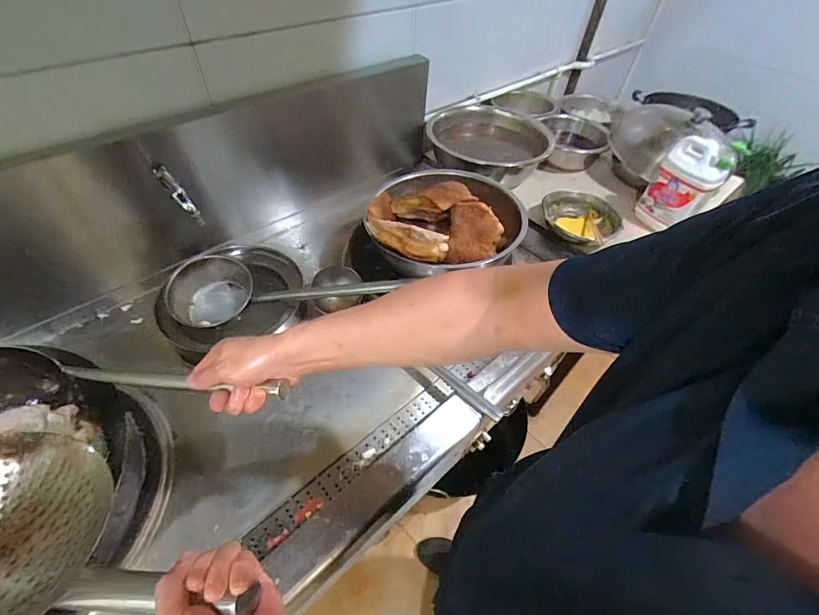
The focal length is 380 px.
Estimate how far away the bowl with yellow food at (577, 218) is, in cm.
117.1
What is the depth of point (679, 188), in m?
1.055
